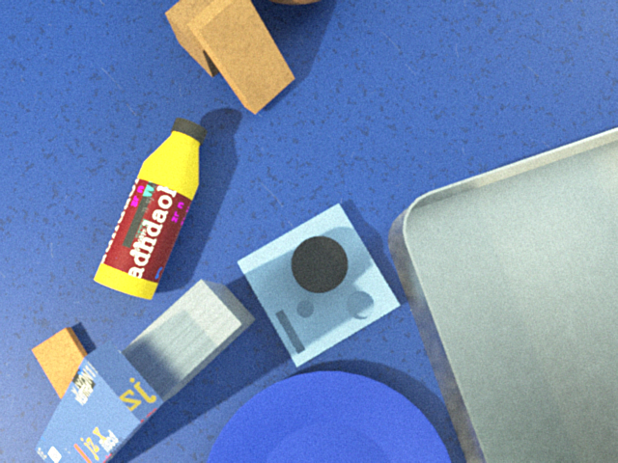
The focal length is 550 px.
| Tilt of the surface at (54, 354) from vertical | 90° |
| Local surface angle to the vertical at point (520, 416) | 90° |
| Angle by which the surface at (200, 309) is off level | 0° |
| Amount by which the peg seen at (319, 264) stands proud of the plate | 0.02 meters |
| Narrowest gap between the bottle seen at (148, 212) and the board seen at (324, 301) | 0.06 meters |
